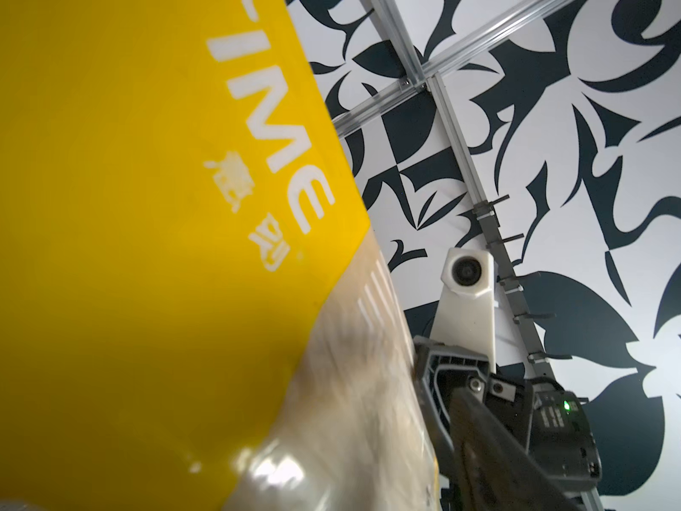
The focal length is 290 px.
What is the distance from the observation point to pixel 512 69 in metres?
0.571

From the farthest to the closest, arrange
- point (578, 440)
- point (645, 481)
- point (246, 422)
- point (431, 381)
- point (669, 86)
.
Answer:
point (645, 481), point (669, 86), point (578, 440), point (431, 381), point (246, 422)

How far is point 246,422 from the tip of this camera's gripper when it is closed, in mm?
40

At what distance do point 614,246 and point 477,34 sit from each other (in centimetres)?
48.9

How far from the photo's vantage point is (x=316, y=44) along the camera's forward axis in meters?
0.507

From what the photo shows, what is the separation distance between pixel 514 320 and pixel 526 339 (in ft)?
0.153

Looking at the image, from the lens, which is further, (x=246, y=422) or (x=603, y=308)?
(x=603, y=308)

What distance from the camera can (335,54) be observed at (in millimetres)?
536

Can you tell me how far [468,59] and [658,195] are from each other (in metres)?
0.447

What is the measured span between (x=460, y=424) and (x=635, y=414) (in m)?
0.714

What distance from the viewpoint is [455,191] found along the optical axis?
638 millimetres

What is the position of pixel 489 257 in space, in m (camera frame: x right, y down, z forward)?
(0.108, 0.001, 0.198)

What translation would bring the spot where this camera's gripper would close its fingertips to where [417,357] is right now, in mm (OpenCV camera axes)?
(30, -3, 37)

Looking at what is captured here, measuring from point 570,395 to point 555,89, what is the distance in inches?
23.12

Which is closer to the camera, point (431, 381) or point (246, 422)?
point (246, 422)

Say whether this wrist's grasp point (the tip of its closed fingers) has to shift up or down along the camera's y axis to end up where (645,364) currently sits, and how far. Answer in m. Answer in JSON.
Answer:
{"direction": "down", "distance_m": 0.144}

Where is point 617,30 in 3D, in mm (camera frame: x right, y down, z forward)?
(527, -401, 486)

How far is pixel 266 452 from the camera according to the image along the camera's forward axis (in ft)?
0.236

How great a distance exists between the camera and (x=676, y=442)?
1.589 ft

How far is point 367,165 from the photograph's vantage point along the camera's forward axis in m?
0.734

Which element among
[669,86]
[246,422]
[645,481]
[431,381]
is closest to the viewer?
[246,422]

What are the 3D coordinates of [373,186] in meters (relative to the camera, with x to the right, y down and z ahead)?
(0.088, -0.170, 0.729)

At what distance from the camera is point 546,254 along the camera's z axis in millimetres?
561

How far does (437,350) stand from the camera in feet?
0.452

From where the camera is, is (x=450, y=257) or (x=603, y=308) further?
(x=603, y=308)

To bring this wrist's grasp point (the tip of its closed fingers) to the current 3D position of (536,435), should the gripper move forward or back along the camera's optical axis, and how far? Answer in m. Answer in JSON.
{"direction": "forward", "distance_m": 0.113}
